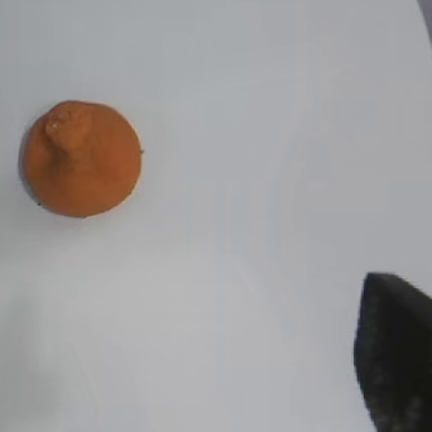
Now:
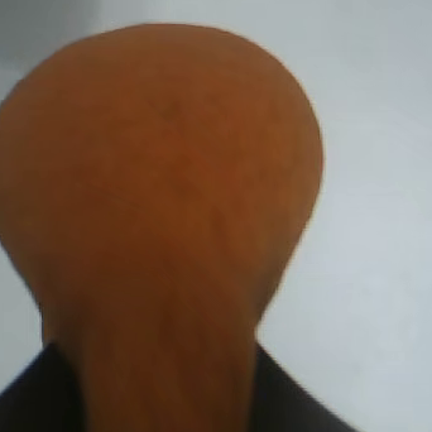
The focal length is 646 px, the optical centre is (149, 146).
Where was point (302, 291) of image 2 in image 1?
[183, 131]
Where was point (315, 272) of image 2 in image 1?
[191, 118]
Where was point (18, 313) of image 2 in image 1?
out of view
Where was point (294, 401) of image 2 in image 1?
on the gripper
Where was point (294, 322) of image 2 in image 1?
[179, 154]
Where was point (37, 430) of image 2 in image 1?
on the gripper
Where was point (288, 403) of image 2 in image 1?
on the gripper
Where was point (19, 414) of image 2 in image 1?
on the gripper
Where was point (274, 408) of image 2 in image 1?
on the gripper
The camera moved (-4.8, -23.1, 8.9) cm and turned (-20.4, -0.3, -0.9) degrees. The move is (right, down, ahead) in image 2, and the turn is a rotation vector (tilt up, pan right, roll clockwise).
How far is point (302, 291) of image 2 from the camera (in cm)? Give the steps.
In image 1: (183, 131)
Lens distortion: small
Without the rotation = (183, 131) rotated by (20.4, 0.3, 0.9) degrees = (191, -111)
Parallax in y = -111 − 291 = -402 px
Pixels from centre = -111 − 146 = -257 px
Depth = (focal length × move down − pixels from centre × move ahead) ÷ parallax = (646 × (-23.1) − (-257) × 8.9) ÷ (-402) = (-14922.6 − (-2287.3)) ÷ (-402) = -12635.3 ÷ (-402) = 31.4 cm
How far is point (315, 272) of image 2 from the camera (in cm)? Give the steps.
In image 1: (191, 118)
Lens distortion: small
Without the rotation = (191, 118) rotated by (20.4, 0.3, 0.9) degrees = (201, -126)
Parallax in y = -126 − 272 = -398 px
Pixels from centre = -126 − 146 = -272 px
Depth = (focal length × move down − pixels from centre × move ahead) ÷ parallax = (646 × (-23.1) − (-272) × 8.9) ÷ (-398) = (-14922.6 − (-2420.8)) ÷ (-398) = -12501.8 ÷ (-398) = 31.4 cm
